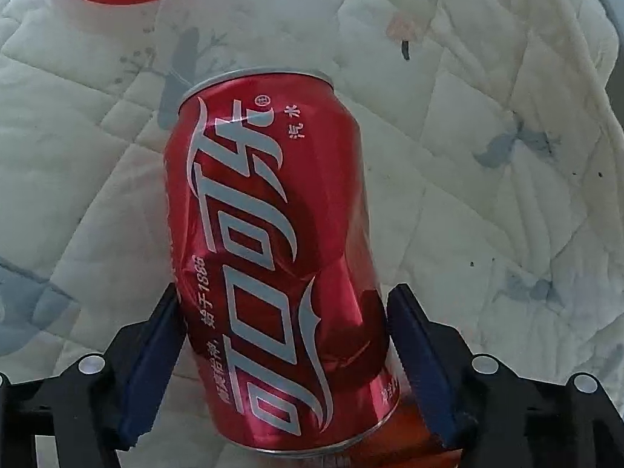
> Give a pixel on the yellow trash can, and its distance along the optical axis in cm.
Yellow trash can not found
> Check whether the camera can see a dented red Coca-Cola can.
Yes
